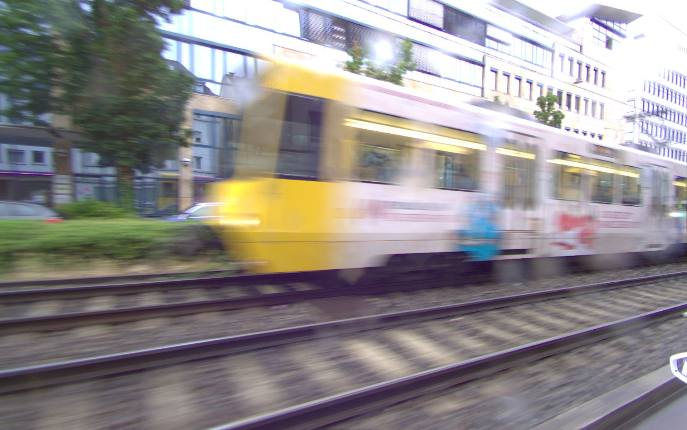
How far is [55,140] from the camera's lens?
15162mm

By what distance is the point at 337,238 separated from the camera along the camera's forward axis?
5.49m

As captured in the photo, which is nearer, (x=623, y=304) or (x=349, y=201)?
(x=349, y=201)

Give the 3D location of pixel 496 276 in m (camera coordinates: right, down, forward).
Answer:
(3.47, 1.29, 8.15)

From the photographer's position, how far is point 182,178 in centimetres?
1790

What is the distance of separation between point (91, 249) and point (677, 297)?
11741mm

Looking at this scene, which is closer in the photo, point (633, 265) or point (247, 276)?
point (247, 276)

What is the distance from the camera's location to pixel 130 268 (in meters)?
6.71

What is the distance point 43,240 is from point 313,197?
17.1 feet

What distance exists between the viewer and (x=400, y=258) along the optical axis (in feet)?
20.0

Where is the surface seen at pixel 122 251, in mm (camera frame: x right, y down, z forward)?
(-4444, 637, 6998)

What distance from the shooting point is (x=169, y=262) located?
728 centimetres

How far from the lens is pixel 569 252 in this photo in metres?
8.91

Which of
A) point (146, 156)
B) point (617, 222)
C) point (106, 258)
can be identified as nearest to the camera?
point (106, 258)

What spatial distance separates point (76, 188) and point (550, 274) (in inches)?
747

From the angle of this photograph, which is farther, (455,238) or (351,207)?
(455,238)

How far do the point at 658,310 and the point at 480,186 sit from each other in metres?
3.36

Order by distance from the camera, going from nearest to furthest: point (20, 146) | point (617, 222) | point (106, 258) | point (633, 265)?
point (106, 258) < point (617, 222) < point (633, 265) < point (20, 146)

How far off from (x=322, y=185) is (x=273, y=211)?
3.00 ft

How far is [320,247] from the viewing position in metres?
5.35

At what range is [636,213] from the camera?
35.1 feet

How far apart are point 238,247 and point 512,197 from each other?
5.68 m

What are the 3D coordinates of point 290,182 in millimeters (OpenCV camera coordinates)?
(-828, -499, 5201)
